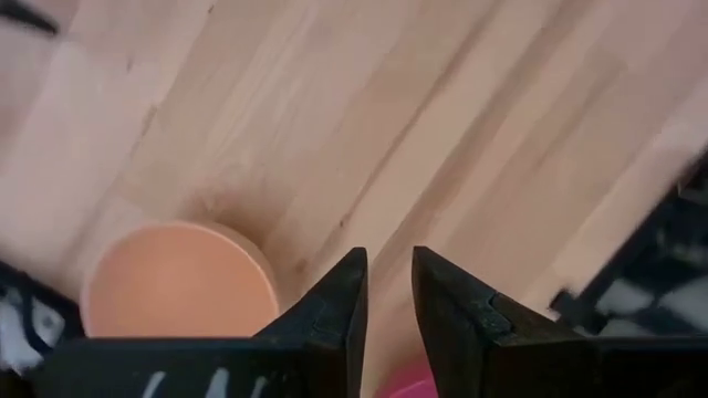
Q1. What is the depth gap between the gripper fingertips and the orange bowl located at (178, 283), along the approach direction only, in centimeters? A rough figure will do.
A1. 20 centimeters along the approach axis.

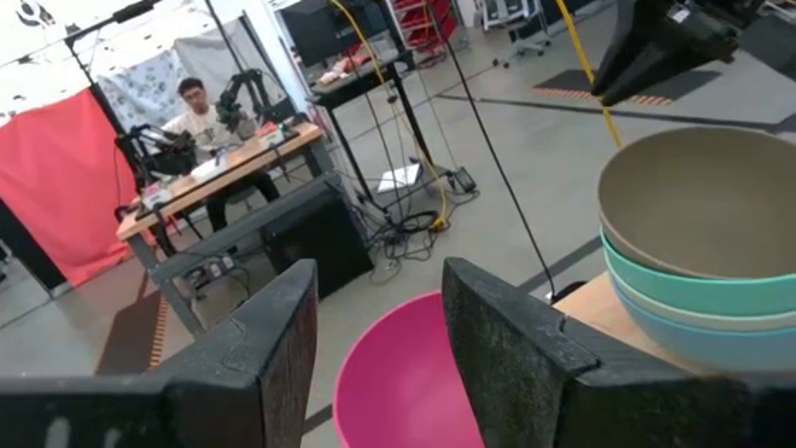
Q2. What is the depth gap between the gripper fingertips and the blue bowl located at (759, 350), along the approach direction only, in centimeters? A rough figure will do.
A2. 16 centimeters along the approach axis.

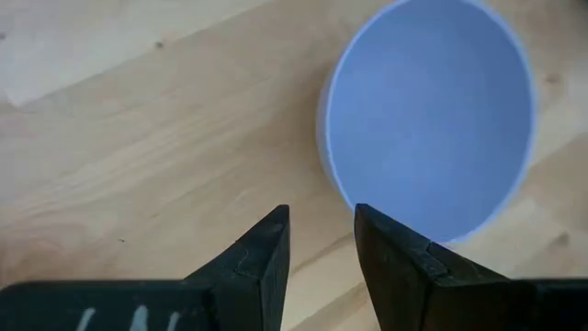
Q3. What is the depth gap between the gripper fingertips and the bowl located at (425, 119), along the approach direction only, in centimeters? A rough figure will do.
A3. 13 centimeters along the approach axis.

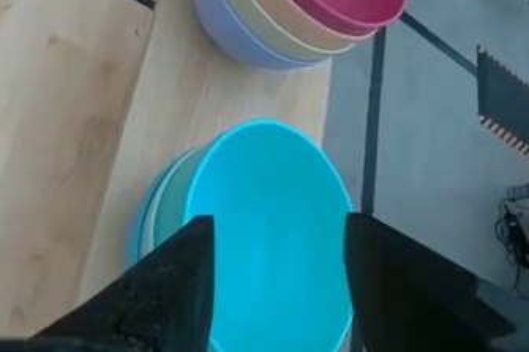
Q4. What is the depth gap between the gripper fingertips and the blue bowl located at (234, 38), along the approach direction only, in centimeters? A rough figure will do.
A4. 30 centimeters along the approach axis.

